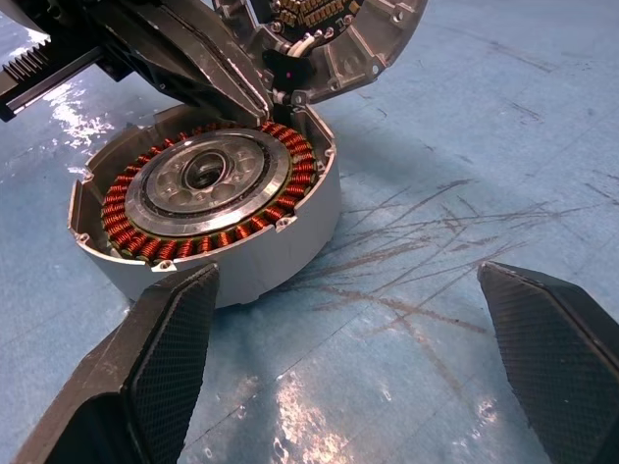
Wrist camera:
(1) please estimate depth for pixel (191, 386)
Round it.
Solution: Looks like 0.08 m.
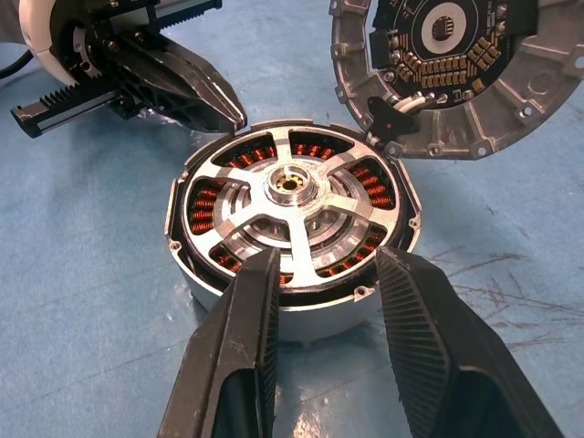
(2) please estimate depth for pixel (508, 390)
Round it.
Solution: Looks like 0.06 m.
